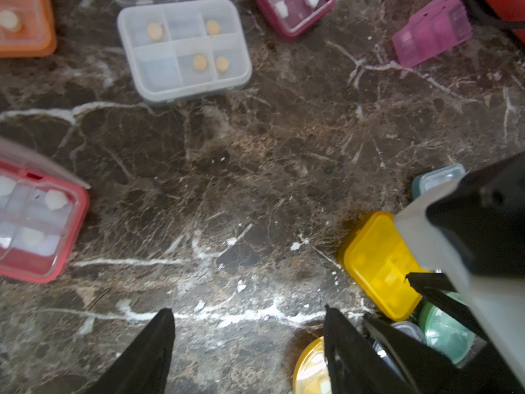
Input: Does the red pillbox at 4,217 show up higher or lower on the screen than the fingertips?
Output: Higher.
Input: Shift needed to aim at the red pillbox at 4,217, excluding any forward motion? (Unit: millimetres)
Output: 170 millimeters to the left, 7 millimeters up.
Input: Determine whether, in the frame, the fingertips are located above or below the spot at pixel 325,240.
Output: Below.
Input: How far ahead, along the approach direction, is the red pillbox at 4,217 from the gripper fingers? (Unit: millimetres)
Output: 69 millimeters.
